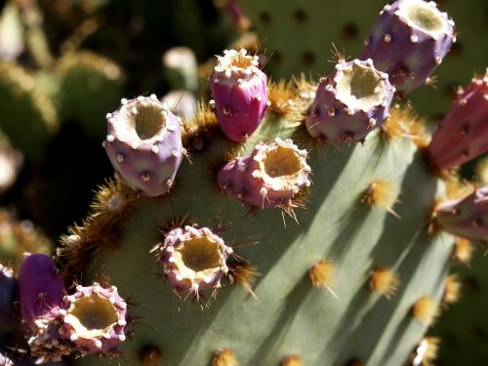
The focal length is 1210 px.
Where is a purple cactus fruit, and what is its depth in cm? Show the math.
Pixel: (144, 144)
Edge pixels: (137, 98), (154, 195)
Apparent span = √((154 - 137)² + (195 - 98)²) = 98 px
Physical span ≈ 4.9 cm
Depth = focal length × physical span / apparent span = 1210 × 4.9 / 98 = 60.5 cm
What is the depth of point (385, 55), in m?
0.670
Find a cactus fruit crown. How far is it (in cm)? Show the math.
Pixel: (360, 87)
Edge pixels: (336, 81), (386, 93)
Apparent span = √((386 - 336)² + (93 - 81)²) = 51 px
Physical span ≈ 2.7 cm
Depth = focal length × physical span / apparent span = 1210 × 2.7 / 51 = 64.1 cm
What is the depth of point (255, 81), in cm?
62.8
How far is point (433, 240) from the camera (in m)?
0.758
